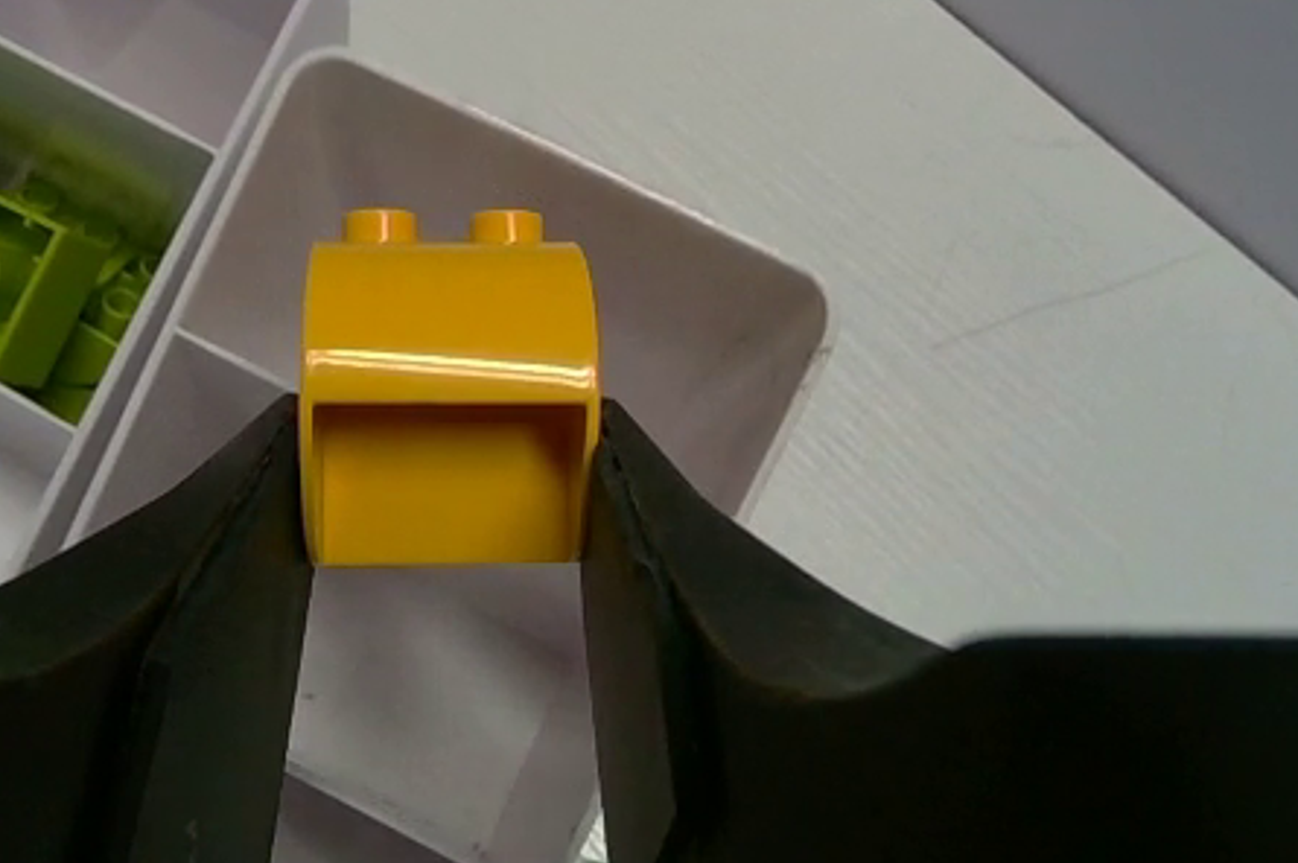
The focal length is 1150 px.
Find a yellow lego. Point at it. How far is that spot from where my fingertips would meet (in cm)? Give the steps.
Where the fingertips would meet: at (451, 427), depth ≈ 14.9 cm
Yellow lego: at (450, 397), depth ≈ 12.5 cm
Forward = object depth - fingertip depth = 12.5 - 14.9 = -2.4 cm
Right of the fingertips ≈ 0.1 cm
Down from the fingertips ≈ -0.6 cm
Straight-line distance = √(forward² + right² + down²) = √((-2.4)² + 0.1² + (-0.6)²) = 2.5 cm
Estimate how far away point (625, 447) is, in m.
0.126
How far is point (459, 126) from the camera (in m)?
0.184
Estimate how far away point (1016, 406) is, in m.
0.318
